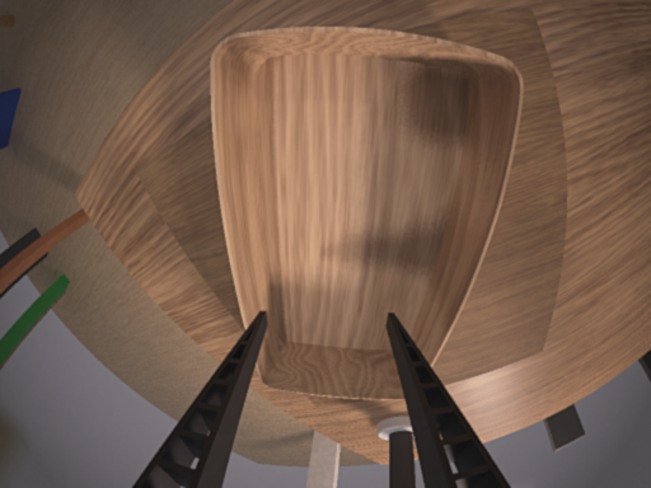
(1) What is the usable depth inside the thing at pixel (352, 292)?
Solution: approximately 65 mm
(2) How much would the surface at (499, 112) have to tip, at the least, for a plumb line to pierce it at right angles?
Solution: approximately 90°
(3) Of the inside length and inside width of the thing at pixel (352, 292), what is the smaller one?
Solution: approximately 150 mm
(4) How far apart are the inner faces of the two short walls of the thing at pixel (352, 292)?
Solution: approximately 282 mm
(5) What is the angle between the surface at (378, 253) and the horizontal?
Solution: approximately 0°
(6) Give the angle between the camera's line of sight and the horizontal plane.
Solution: approximately 59°
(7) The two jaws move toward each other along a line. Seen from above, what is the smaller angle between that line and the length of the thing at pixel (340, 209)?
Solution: approximately 89°
